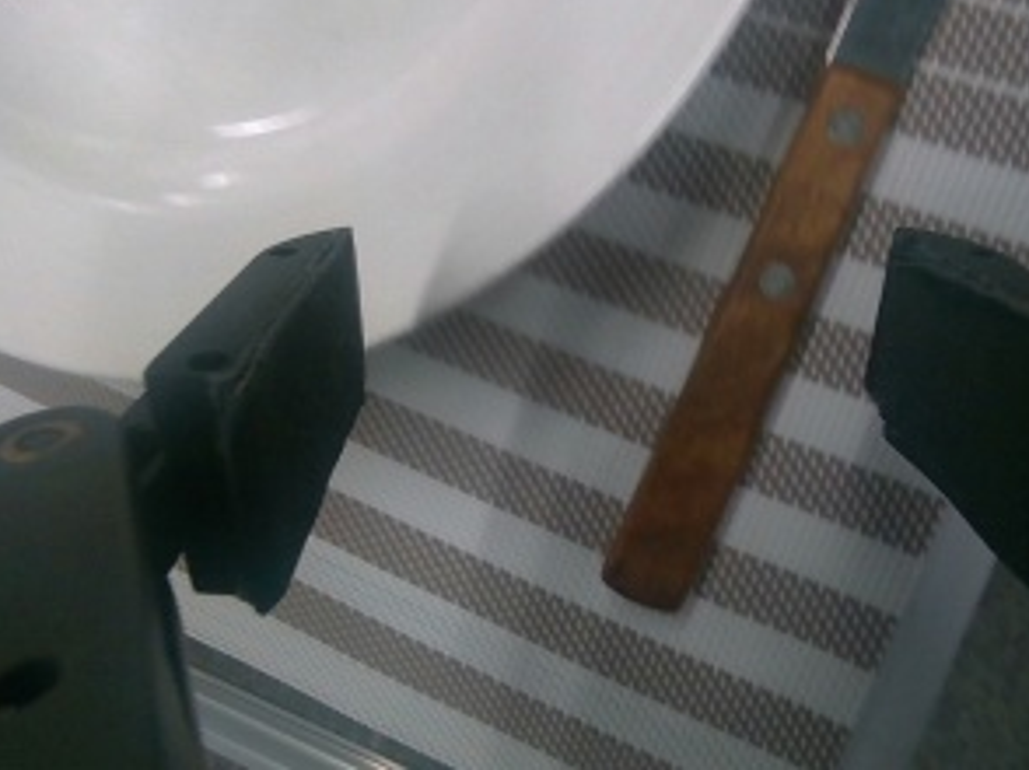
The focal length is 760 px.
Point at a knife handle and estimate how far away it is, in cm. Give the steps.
Pixel: (712, 428)
Endpoints: (636, 601), (871, 77)
Apparent size = sqrt((871 - 636)^2 + (601 - 77)^2) = 574 px
Actual size: about 9.5 cm
Distance = focal length * actual size / apparent size = 760 * 9.5 / 574 = 12.6 cm
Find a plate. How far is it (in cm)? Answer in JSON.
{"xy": [134, 103], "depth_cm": 13.9}
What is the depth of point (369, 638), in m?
0.15
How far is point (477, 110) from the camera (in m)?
0.12
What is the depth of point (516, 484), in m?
0.15
